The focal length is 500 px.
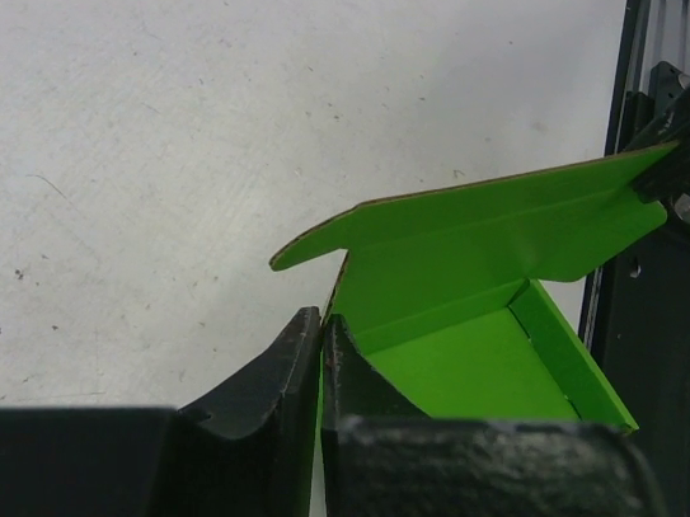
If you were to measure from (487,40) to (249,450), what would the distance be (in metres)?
0.426

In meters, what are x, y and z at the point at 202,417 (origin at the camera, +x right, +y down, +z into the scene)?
(-0.020, 0.023, 0.071)

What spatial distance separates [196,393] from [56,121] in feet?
0.501

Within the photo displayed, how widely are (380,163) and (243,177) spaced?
0.282ft

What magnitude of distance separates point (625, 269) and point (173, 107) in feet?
1.008

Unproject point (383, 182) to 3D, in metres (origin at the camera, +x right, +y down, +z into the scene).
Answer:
(0.023, -0.045, 0.300)

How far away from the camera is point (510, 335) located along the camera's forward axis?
24.7 centimetres

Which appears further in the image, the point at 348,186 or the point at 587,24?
the point at 587,24

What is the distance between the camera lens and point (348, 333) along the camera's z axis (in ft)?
0.401

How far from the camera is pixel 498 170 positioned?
340 millimetres

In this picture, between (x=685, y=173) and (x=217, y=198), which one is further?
(x=217, y=198)

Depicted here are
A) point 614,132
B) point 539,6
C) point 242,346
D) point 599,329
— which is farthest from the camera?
point 539,6

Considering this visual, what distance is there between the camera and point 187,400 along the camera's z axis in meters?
0.210

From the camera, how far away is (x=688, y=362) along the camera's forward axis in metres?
0.320

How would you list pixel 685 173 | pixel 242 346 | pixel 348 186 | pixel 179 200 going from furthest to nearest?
1. pixel 348 186
2. pixel 179 200
3. pixel 242 346
4. pixel 685 173

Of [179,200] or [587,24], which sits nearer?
[179,200]

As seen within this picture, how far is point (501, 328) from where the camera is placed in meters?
0.248

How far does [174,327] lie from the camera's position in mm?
222

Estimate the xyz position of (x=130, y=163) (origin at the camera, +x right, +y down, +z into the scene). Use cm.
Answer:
(-10.8, -4.8, 24.9)

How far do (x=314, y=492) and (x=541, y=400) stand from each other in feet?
0.692

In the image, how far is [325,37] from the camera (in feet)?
1.110

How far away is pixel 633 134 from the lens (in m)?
0.416
